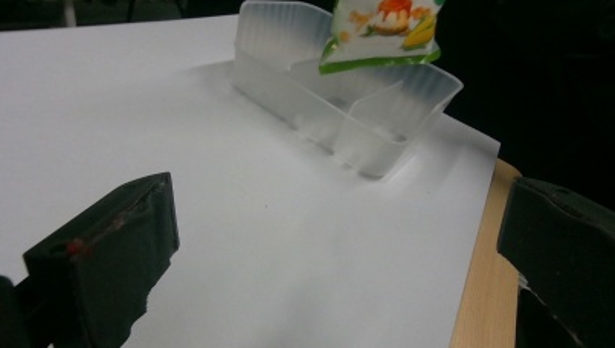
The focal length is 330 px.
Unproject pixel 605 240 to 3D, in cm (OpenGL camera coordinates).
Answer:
(5.6, -1.2, -6.2)

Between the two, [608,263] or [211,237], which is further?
[211,237]

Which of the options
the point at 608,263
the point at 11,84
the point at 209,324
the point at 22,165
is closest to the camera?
the point at 608,263

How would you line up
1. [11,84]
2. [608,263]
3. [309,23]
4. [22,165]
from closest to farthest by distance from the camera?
[608,263] → [22,165] → [11,84] → [309,23]

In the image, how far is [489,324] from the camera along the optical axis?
9.63 inches

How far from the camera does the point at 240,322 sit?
0.612 feet

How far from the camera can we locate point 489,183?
1.300 ft

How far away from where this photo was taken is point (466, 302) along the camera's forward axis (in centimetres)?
25.4

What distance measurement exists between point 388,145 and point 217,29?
368mm

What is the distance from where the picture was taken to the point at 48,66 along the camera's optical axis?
317mm

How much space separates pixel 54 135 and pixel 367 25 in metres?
0.281

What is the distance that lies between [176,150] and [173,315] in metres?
0.146

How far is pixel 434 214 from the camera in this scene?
31.8cm

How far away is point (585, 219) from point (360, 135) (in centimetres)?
24.5

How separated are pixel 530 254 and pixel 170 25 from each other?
530 mm

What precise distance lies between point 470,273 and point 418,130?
131 millimetres

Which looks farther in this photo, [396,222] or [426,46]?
[426,46]

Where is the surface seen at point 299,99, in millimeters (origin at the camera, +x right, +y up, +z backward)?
(-8, 74, -330)

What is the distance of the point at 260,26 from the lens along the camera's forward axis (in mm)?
390

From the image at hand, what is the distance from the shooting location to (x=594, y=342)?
0.063 metres

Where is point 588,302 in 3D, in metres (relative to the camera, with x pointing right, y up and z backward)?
(0.055, -0.025, -0.065)

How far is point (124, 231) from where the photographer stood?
0.066 metres
